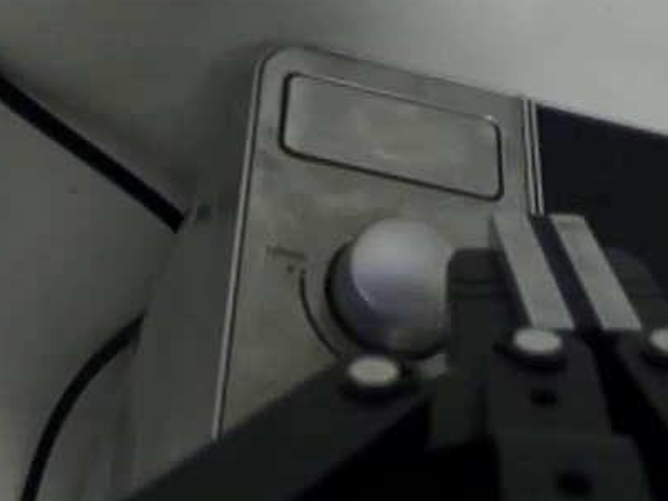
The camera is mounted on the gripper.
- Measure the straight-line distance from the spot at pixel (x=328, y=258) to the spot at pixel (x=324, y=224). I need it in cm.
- 0.9 centimeters.
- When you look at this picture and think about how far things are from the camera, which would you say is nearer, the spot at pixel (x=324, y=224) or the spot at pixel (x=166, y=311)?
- The spot at pixel (x=324, y=224).
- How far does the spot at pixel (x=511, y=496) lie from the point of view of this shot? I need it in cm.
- 9.6 centimeters.
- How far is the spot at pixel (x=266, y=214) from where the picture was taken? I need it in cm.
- 26.9 centimeters.
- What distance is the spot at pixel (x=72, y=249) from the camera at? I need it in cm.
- 42.0 centimeters.
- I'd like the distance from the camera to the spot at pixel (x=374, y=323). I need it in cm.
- 25.5 centimeters.
